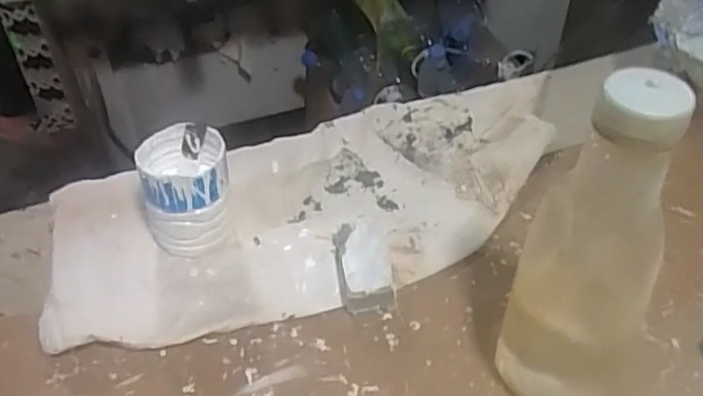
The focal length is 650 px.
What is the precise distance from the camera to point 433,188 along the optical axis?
0.562 meters

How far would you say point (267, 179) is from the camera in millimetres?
585

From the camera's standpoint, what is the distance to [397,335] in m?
0.464

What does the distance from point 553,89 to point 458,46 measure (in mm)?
718

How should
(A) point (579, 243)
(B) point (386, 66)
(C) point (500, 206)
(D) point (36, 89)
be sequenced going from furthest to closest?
1. (B) point (386, 66)
2. (D) point (36, 89)
3. (C) point (500, 206)
4. (A) point (579, 243)

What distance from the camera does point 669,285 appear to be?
1.639ft

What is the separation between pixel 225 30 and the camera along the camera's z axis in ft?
4.607

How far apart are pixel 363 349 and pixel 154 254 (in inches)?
7.41

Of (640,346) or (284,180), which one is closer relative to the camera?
(640,346)

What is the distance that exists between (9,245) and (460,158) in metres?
0.395

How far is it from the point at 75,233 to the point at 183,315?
5.34 inches

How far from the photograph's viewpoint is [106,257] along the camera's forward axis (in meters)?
0.501

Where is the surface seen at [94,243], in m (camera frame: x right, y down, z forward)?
(-0.203, 0.036, 0.518)

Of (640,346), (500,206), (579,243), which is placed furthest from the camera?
(500,206)

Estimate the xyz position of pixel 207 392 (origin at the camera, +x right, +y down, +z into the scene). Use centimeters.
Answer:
(-9.5, 12.8, 43.2)

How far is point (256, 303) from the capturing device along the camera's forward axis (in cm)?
48.1

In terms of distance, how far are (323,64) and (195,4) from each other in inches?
16.03

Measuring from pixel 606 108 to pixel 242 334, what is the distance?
295 mm

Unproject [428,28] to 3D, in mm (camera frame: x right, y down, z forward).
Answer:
(170, -371, 1436)

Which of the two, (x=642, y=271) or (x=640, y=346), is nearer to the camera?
(x=642, y=271)

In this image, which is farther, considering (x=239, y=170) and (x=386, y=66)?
(x=386, y=66)

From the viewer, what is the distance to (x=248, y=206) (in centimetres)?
55.6

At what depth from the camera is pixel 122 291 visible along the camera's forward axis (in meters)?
0.476
